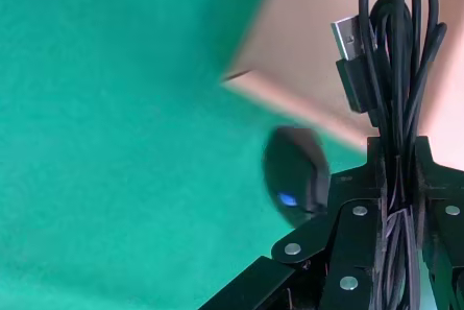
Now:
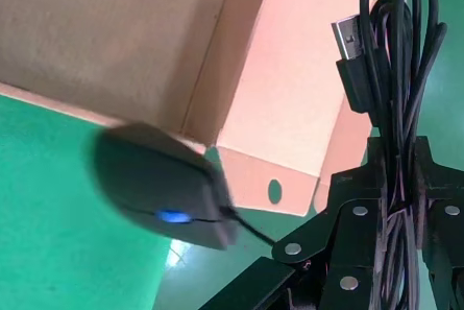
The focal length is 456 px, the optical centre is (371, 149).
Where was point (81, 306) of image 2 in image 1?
hidden
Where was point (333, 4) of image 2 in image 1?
out of view
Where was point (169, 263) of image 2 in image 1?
hidden
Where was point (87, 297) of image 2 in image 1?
hidden
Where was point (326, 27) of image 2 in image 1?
out of view
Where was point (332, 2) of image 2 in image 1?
out of view
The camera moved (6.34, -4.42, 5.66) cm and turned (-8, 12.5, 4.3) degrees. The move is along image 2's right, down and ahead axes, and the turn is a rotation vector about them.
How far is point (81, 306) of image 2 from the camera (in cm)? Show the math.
In image 1: hidden, so can't triangulate
Depth ≈ 34.6 cm
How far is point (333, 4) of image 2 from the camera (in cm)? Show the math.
In image 1: out of view, so can't triangulate
Depth ≈ 44.9 cm
